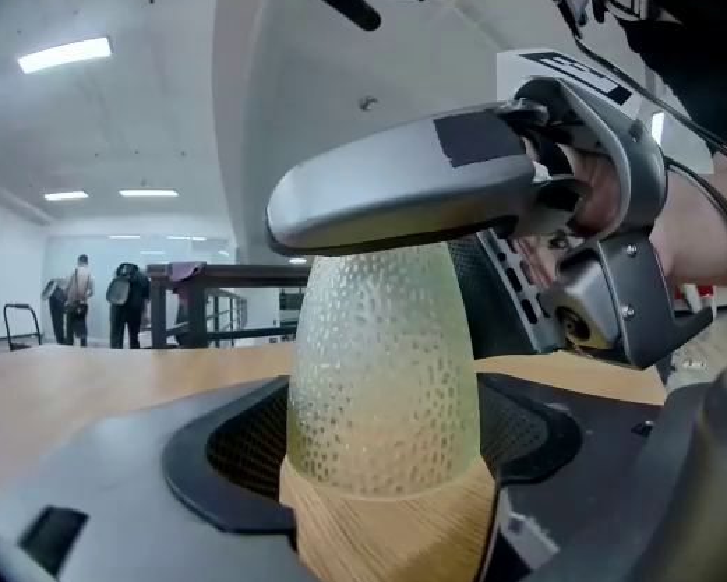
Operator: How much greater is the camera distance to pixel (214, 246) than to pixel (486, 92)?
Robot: 2.36 meters
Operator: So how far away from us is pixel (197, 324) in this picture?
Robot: 0.64 meters
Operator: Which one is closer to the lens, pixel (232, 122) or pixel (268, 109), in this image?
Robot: Pixel (232, 122)
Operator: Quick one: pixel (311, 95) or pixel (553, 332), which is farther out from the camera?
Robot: Pixel (311, 95)
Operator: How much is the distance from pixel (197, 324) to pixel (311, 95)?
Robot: 2.74 meters
